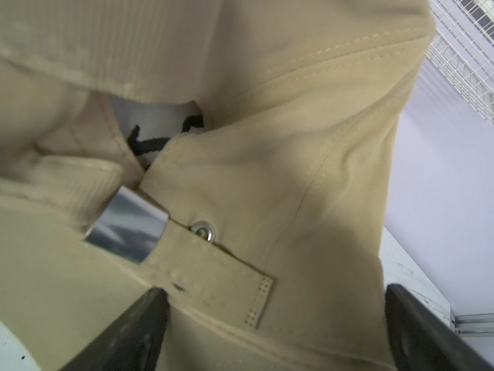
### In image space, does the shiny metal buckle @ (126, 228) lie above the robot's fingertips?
Yes.

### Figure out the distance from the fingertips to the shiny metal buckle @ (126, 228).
approx 60 mm

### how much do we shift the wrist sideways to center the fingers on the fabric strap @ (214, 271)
Just about 23 mm to the left.

